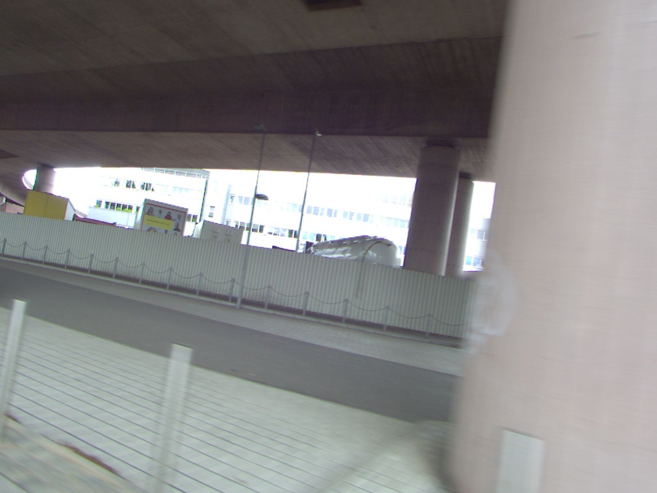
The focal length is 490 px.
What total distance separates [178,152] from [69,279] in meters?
18.5

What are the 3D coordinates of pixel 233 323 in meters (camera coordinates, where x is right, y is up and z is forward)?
(-2.53, -2.00, 12.87)

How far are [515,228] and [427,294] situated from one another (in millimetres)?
19076

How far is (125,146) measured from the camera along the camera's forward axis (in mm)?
36496

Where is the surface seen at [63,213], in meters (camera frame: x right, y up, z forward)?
(-18.27, 2.19, 32.53)

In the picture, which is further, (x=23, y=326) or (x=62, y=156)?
(x=62, y=156)

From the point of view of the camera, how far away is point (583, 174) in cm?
315

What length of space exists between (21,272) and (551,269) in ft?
67.3

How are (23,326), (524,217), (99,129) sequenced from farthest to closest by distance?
(99,129) → (23,326) → (524,217)

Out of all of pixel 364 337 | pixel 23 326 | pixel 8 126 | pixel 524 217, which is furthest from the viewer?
pixel 8 126

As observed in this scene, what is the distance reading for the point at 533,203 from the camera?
3.37 m

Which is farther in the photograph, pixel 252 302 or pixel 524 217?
pixel 252 302

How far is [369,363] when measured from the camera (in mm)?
10147

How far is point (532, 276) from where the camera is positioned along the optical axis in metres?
3.27

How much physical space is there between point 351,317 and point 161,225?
506 inches

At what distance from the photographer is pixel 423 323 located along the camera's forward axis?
2206 centimetres

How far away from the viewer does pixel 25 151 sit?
45643 millimetres

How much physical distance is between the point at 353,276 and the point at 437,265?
4046 millimetres

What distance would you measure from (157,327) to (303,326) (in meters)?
6.06

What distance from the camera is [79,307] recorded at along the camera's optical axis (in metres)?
11.1

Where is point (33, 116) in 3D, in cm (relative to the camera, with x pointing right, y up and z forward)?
(-2336, 995, 3745)

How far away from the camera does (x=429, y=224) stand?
76.6 ft
